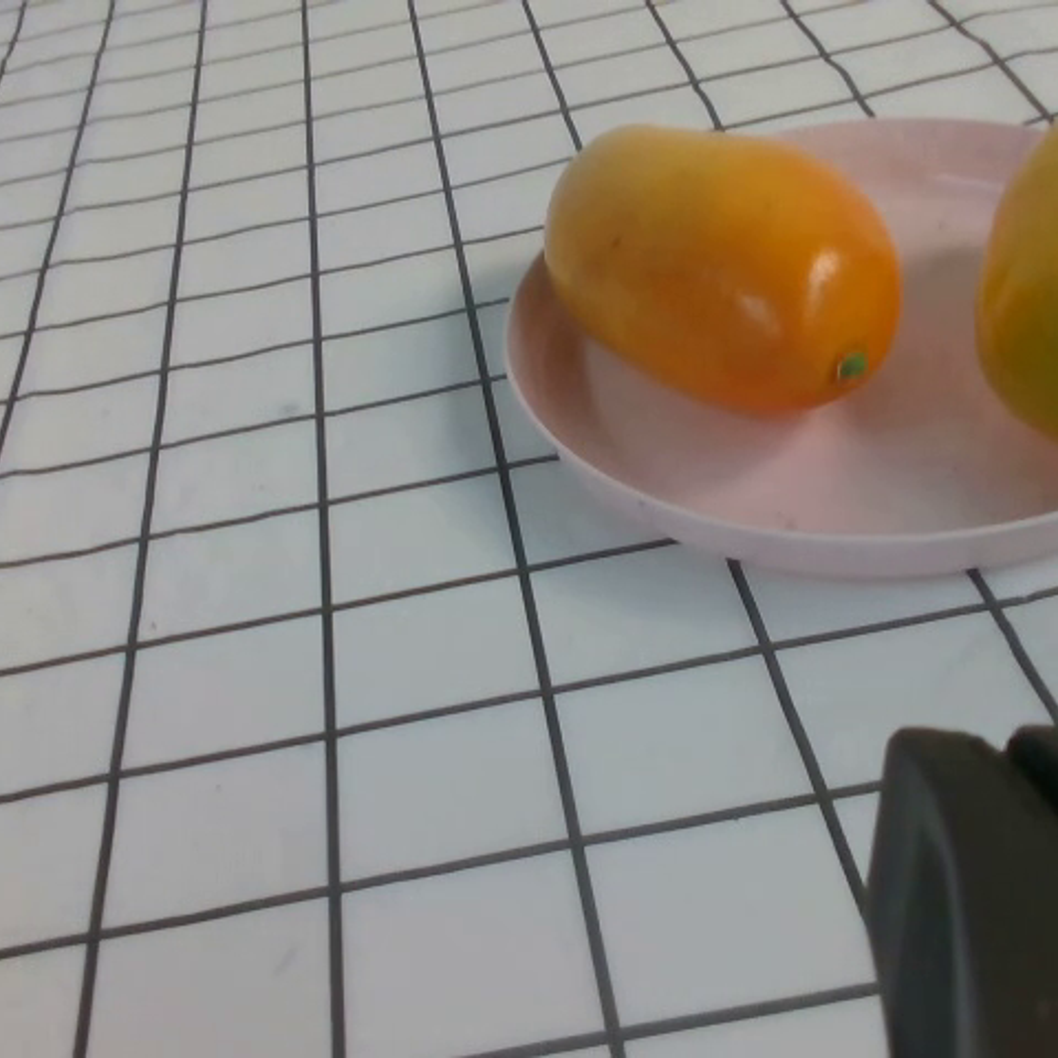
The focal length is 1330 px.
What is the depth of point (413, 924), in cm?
24.6
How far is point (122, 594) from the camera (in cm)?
32.9
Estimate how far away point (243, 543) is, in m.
0.334
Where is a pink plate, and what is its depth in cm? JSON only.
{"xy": [834, 519], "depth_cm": 30.1}
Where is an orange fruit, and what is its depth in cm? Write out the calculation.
Position in the image: (724, 265)
Edges: (689, 395), (756, 139)
Size in the image = sqrt((756 - 689)^2 + (395 - 139)^2) = 265 px
Physical size ≈ 6.2 cm
Depth = focal length * physical size / size in the image = 1330 * 6.2 / 265 = 31.1 cm
